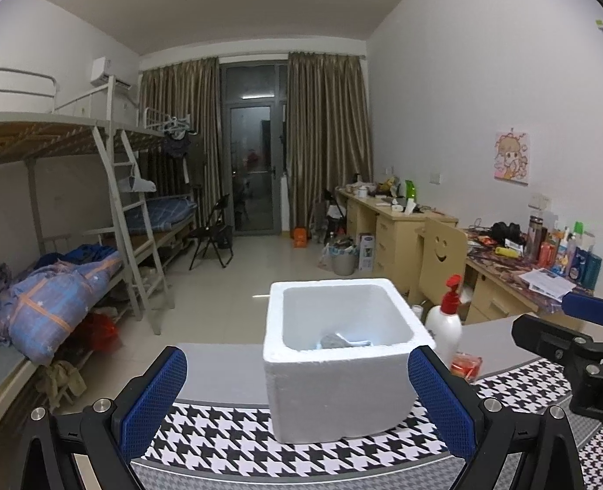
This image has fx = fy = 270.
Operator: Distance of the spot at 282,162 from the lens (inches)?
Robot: It's 147 in away.
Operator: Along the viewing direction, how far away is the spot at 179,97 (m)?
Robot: It's roughly 3.12 m from the lens.
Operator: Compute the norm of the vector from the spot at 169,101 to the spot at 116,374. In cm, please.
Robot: 353 cm or so.
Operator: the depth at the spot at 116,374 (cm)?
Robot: It's roughly 118 cm from the lens.
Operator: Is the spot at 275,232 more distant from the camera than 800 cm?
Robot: Nope
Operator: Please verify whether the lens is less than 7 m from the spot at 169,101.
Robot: Yep
